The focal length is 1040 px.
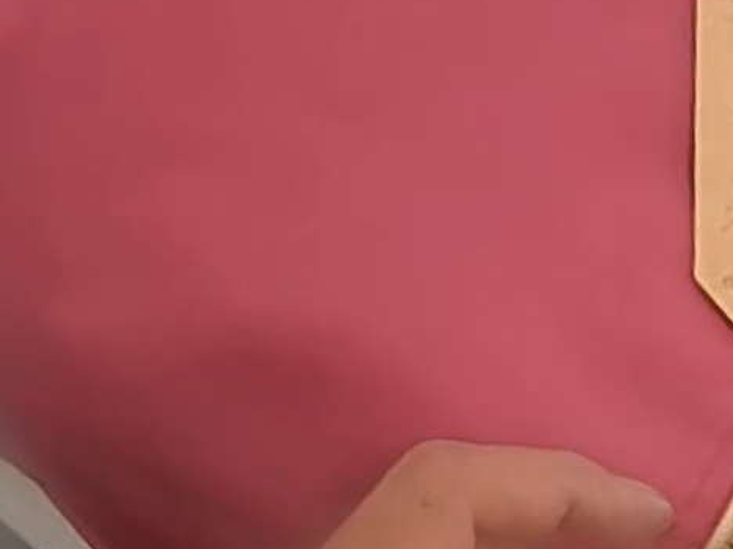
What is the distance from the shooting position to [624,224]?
27.3cm

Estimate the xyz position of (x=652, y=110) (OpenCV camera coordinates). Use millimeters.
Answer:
(73, -43, 285)

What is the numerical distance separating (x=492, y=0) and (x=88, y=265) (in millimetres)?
133

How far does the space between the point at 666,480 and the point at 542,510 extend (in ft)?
0.188

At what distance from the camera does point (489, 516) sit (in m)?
0.198

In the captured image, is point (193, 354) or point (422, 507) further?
point (193, 354)

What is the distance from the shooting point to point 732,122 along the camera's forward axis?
28.2 cm

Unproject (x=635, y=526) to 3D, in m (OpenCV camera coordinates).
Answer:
(0.050, 0.048, 0.208)

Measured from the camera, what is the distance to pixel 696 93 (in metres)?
0.286

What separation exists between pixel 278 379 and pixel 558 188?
89 millimetres

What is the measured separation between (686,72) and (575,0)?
0.116ft

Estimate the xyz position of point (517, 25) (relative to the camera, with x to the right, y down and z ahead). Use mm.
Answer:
(40, -68, 293)

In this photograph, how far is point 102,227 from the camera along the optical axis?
25.9cm

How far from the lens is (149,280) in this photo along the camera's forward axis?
0.252 meters

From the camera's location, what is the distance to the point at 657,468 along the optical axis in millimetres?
249

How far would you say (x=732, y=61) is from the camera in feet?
0.945

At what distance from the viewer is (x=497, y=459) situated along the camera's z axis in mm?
202

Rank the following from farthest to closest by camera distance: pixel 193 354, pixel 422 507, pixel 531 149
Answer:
pixel 531 149 → pixel 193 354 → pixel 422 507

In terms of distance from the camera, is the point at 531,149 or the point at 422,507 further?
the point at 531,149

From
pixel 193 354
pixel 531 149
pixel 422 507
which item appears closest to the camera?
pixel 422 507

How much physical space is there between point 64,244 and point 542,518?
134mm

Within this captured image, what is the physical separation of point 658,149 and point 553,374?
6.8 centimetres
